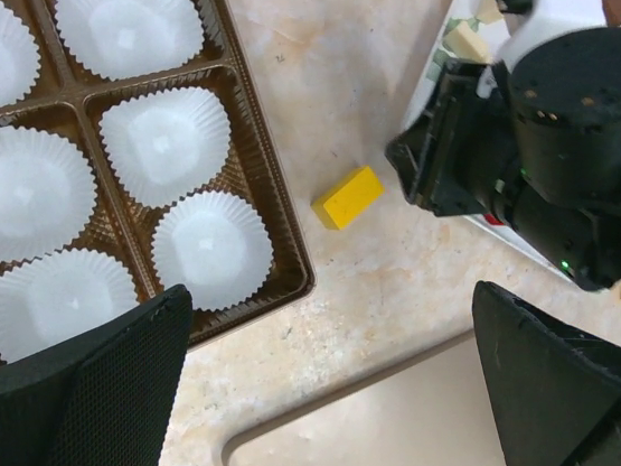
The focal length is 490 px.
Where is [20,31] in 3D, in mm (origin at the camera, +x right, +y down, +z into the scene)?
(-166, -115, 283)

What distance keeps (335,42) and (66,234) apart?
246 millimetres

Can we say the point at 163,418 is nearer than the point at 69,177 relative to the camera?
Yes

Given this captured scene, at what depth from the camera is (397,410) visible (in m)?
0.413

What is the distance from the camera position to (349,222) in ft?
1.208

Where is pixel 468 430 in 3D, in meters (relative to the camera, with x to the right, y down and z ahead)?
(0.147, 0.184, 0.442)

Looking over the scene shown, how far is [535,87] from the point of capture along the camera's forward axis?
186 mm

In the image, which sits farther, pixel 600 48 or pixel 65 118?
pixel 65 118

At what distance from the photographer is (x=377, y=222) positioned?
1.330 feet

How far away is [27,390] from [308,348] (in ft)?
1.054

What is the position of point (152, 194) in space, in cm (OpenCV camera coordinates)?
(-10.1, -2.5, 31.6)

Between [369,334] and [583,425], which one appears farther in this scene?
[369,334]

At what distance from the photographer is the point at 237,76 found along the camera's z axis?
308 millimetres

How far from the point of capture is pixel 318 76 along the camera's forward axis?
1.259ft

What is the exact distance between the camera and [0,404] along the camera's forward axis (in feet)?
0.214

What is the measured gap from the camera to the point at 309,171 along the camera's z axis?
0.382 meters

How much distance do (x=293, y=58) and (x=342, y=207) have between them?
12.2 centimetres

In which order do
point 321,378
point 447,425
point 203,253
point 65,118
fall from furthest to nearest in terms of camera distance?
point 447,425 > point 321,378 > point 203,253 > point 65,118

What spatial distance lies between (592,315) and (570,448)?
49.6cm

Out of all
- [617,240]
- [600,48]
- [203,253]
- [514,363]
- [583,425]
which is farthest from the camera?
[203,253]

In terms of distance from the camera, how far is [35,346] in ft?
0.975

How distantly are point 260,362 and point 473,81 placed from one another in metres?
0.247

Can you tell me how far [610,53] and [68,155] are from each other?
28.5 centimetres
